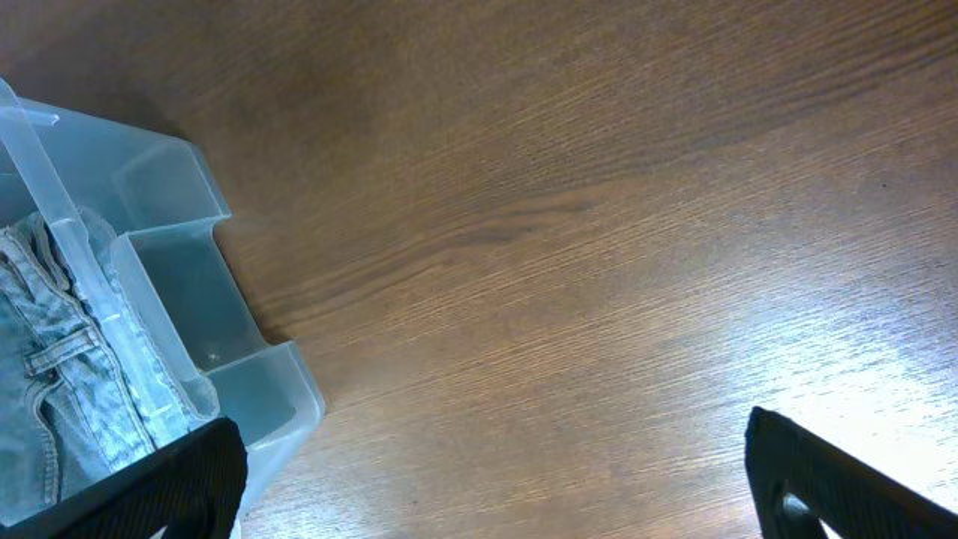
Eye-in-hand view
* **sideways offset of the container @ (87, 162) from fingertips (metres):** 0.251 to the left
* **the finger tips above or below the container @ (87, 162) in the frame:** below
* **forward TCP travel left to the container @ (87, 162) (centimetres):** 23.6
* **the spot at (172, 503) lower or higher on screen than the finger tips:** lower
